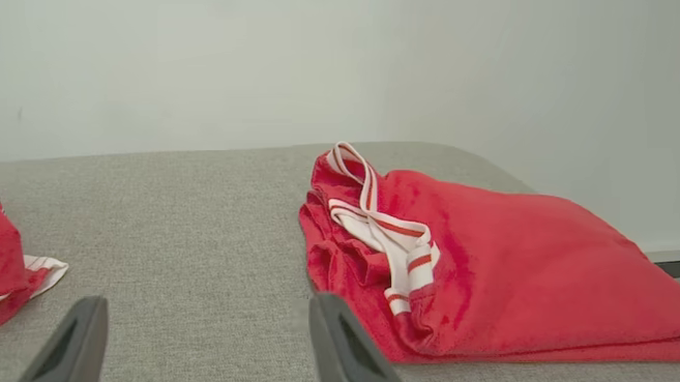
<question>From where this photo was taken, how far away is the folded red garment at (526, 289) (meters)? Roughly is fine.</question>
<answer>It's roughly 0.28 meters from the lens.</answer>
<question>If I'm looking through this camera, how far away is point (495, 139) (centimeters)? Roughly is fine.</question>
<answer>Maybe 81 centimeters.</answer>
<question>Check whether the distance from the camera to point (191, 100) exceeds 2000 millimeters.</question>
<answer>No</answer>
